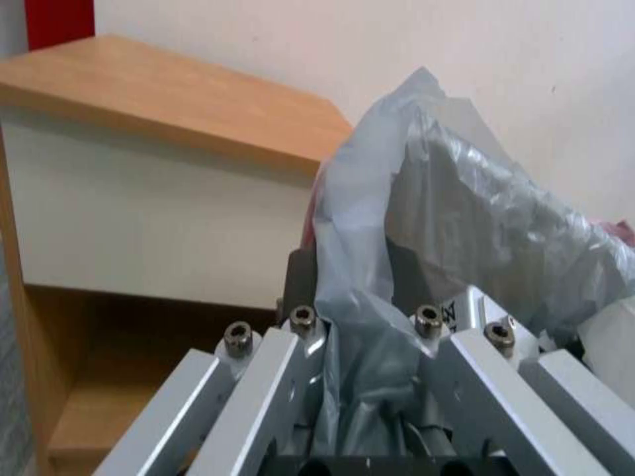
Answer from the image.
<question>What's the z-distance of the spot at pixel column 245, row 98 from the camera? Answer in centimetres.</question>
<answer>44.6cm.</answer>
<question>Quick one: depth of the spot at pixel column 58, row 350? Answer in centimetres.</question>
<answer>43.4cm.</answer>
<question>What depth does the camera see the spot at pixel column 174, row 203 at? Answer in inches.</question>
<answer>13.3in.</answer>
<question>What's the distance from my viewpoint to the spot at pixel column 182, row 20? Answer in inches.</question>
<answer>22.7in.</answer>
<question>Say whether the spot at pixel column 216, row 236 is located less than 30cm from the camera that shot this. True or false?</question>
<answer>False.</answer>
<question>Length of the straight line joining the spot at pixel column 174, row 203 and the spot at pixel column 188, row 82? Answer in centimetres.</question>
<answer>15.8cm.</answer>
